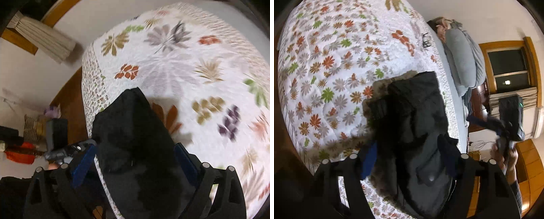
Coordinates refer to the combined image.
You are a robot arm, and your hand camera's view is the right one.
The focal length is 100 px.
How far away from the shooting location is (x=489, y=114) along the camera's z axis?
5.699ft

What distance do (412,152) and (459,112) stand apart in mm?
1104

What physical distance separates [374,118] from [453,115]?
2.434 feet

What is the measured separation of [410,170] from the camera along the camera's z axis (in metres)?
0.10

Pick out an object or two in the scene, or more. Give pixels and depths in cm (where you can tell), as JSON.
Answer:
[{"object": "black pants", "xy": [412, 108], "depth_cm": 10.3}, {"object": "grey-blue rolled duvet", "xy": [462, 64], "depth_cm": 91.8}, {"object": "bed", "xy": [324, 70]}, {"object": "wood-framed window", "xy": [510, 64]}]

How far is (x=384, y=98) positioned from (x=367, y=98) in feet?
0.07

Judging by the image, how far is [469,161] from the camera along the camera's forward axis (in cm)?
6.6

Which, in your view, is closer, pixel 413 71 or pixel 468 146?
pixel 413 71

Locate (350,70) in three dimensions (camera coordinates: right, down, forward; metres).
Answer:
(-0.062, -0.042, 0.091)

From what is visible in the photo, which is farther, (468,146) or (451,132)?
(468,146)

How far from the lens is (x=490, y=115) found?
169.8 cm

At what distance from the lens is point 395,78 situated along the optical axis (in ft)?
0.49

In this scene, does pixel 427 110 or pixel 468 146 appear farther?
pixel 468 146

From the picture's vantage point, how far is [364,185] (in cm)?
9.7

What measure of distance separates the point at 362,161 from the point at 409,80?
109 mm

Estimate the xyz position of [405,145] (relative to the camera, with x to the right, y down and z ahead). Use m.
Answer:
(-0.004, 0.036, 0.101)

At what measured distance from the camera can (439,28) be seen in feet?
4.12

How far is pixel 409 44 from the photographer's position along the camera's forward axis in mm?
208
